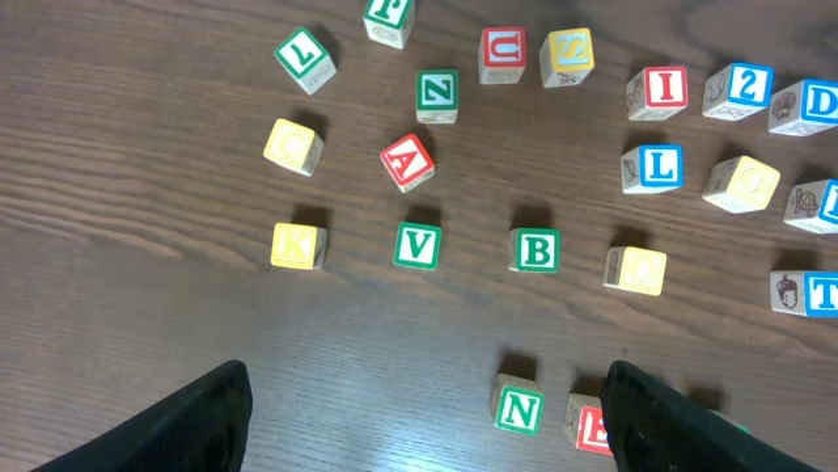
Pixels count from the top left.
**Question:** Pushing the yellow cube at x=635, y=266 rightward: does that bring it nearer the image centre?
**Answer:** No.

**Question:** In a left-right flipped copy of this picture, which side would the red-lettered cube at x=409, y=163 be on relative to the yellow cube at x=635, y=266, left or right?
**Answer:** Right.

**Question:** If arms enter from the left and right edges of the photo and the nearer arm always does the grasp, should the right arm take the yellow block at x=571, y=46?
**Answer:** Yes.

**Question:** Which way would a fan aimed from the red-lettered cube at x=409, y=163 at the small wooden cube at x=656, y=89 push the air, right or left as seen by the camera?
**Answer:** Right.

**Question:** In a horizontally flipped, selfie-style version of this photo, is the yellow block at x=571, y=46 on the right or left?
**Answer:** Left.

